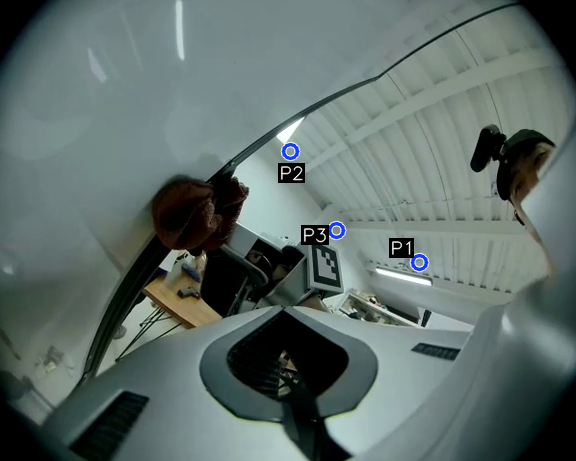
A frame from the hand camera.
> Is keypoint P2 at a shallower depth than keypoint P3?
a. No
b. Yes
b
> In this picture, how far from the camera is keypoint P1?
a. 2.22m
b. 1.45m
a
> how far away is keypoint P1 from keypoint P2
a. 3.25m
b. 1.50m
a
